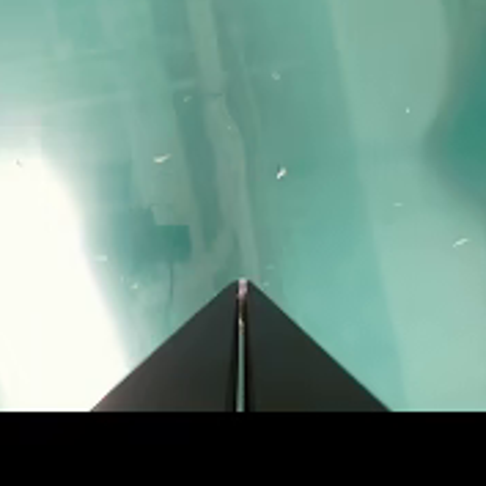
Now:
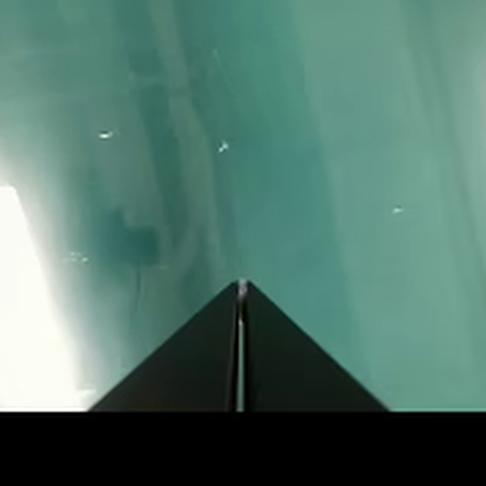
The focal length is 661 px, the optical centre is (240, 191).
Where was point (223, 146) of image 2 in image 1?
[259, 152]
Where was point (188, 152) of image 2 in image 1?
[222, 157]
